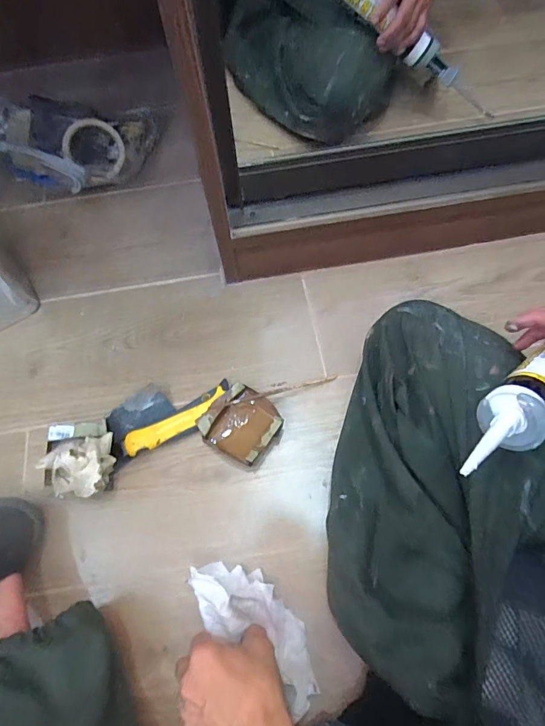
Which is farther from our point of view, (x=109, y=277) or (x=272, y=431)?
(x=109, y=277)

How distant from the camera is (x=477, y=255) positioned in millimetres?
679

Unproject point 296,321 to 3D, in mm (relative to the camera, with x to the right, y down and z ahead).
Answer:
(35, -62, 641)

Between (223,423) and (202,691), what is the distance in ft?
0.906

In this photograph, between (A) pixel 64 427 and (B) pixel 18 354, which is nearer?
(A) pixel 64 427

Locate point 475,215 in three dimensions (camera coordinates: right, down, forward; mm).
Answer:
(289, -211, 621)

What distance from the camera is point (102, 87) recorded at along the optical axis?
0.948 meters

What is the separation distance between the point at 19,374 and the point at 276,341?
14.29 inches

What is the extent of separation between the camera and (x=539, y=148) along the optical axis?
0.585 meters

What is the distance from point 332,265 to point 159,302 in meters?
0.267

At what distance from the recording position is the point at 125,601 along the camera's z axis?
0.495 meters

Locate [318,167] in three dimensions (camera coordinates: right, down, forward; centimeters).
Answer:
(5.8, -24.7, 55.0)

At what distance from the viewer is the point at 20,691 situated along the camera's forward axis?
362 millimetres

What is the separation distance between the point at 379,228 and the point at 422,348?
216 mm

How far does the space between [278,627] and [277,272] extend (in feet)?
1.524

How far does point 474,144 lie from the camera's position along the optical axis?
571 mm

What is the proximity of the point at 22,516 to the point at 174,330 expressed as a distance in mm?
298

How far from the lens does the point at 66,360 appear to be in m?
0.618

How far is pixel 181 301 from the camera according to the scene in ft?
2.124

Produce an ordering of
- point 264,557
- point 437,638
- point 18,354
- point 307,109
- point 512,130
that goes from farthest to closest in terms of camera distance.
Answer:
point 307,109, point 18,354, point 512,130, point 264,557, point 437,638

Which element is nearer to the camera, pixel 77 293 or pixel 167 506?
pixel 167 506

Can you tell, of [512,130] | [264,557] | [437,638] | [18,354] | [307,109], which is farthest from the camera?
[307,109]

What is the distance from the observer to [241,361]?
0.612 meters
